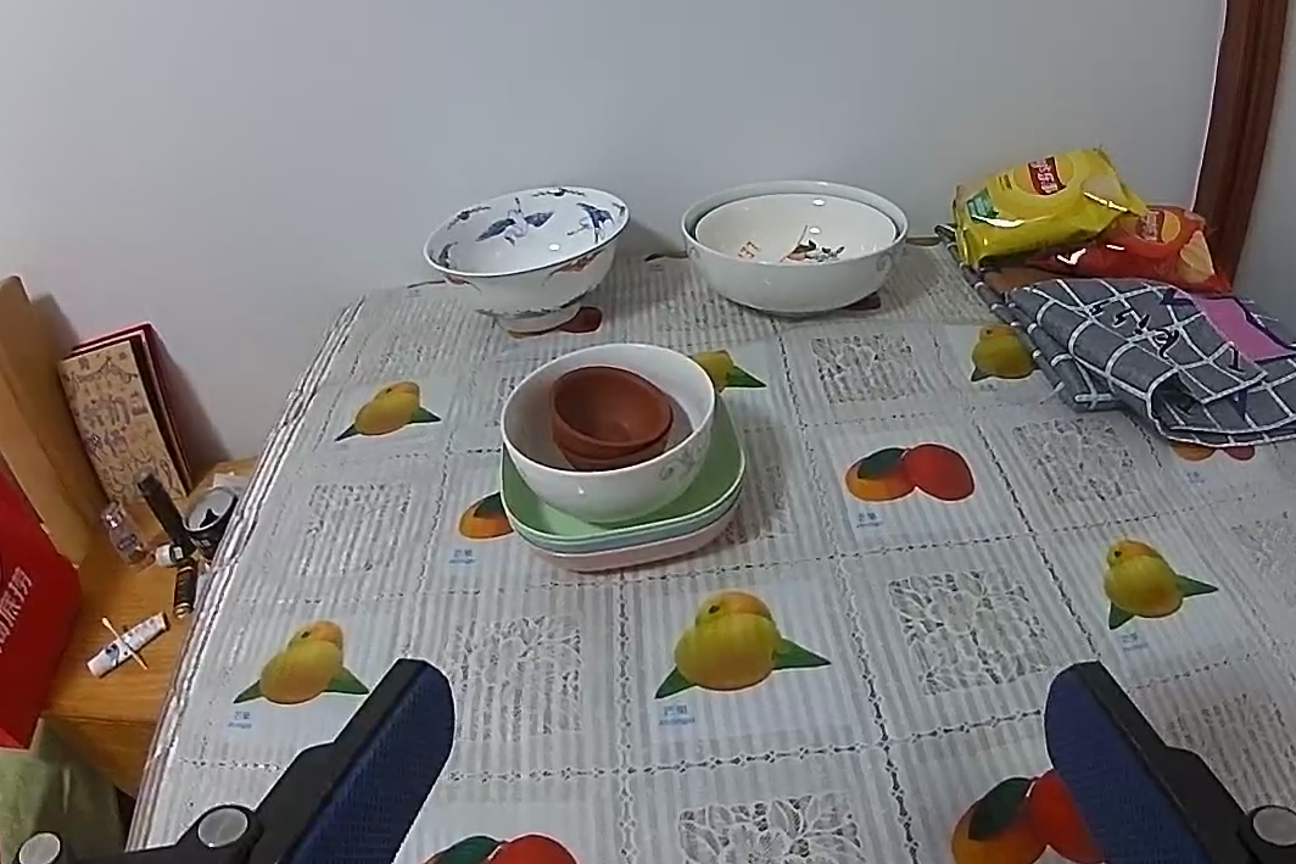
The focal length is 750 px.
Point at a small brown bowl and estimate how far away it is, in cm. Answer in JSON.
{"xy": [609, 418], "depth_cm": 44.6}
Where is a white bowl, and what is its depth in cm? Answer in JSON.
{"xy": [623, 495], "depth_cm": 38.6}
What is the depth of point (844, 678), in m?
0.366
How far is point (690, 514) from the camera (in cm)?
41.0
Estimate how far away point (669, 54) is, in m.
0.621
